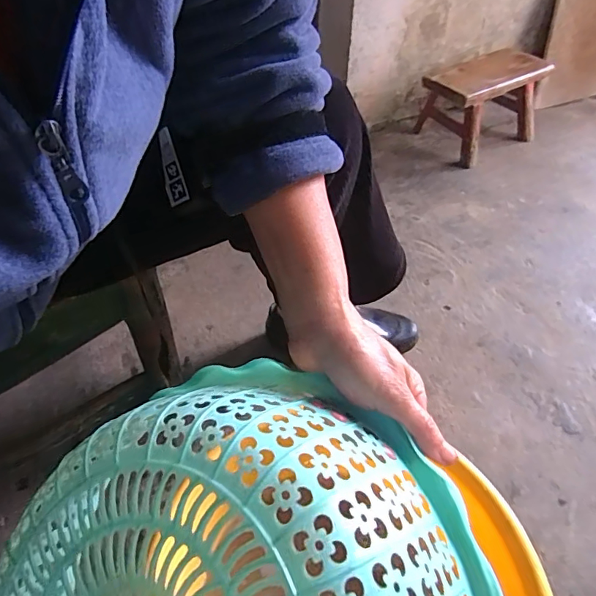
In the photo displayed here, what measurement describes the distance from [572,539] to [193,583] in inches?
21.93

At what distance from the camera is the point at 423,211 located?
39.49 inches

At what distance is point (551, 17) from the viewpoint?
42.91 inches

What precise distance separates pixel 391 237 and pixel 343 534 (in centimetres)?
43.2

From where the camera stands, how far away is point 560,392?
74.5cm

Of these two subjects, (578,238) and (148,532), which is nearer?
(148,532)

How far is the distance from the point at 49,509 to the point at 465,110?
3.523 feet

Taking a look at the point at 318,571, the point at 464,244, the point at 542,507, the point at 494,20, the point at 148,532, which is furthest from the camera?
the point at 494,20

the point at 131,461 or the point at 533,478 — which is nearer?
the point at 131,461

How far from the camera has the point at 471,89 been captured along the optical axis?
0.97 metres

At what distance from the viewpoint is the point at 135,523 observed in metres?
0.24

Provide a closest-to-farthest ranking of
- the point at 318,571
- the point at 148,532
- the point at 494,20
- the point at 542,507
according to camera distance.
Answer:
the point at 318,571 < the point at 148,532 < the point at 542,507 < the point at 494,20

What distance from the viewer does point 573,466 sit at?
0.66 m

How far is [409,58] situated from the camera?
107.6 centimetres

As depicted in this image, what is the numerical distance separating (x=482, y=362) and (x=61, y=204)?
69.4 centimetres

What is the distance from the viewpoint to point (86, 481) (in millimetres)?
263

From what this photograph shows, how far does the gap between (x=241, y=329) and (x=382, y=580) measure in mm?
609

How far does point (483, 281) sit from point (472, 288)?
1.04 inches

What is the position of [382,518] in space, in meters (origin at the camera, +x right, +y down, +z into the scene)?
(0.040, 0.105, 0.236)

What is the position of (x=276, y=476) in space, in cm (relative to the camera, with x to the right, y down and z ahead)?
(-1.1, 8.4, 22.8)

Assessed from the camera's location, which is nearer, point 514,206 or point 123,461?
point 123,461

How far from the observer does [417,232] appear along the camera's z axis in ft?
3.21

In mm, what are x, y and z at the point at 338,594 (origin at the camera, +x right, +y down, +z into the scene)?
(16, 121, 203)
